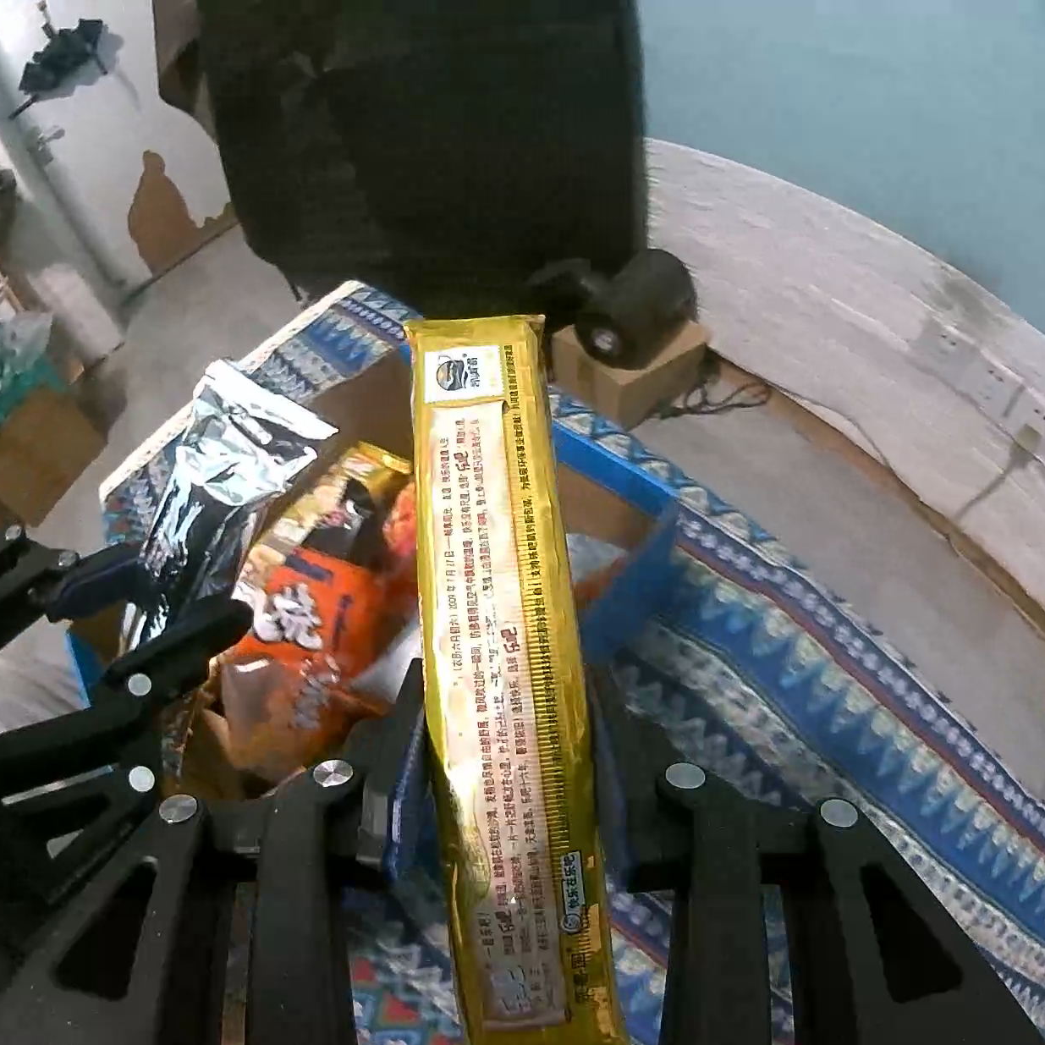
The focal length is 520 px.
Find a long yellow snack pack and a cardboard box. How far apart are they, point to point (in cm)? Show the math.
Long yellow snack pack: at (496, 601), depth ≈ 10.0 cm
Cardboard box: at (627, 398), depth ≈ 79.4 cm
Offset across the image ≈ 31.2 cm
Depth offset = 79.4 − 10.0 = 69.4 cm
Distance = √(offset across the image² + depth offset²) = √(31.2² + 69.4²) = 76.1 cm
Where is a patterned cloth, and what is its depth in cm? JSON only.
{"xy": [764, 678], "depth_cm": 27.6}
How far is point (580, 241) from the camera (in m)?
0.72
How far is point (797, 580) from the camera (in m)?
0.29
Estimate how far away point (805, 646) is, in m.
0.28
